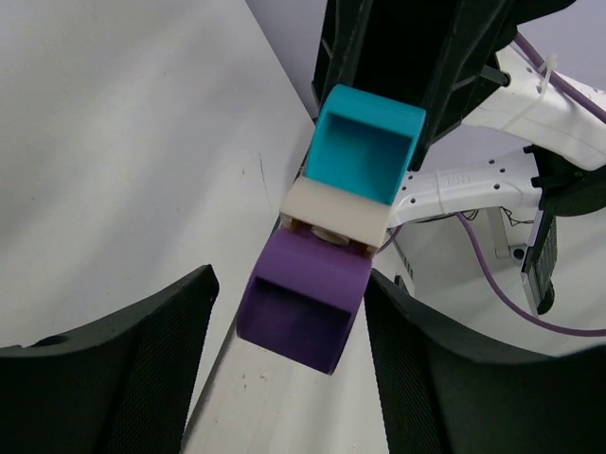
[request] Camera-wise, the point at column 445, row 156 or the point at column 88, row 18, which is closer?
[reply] The point at column 88, row 18
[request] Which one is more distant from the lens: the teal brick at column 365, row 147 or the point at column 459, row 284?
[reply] The point at column 459, row 284
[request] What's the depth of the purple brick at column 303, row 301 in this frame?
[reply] 110 mm
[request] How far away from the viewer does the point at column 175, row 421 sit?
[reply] 109 mm
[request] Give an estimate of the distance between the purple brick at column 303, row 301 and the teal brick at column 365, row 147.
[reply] 54 mm
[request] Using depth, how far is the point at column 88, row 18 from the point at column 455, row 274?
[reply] 1131 mm
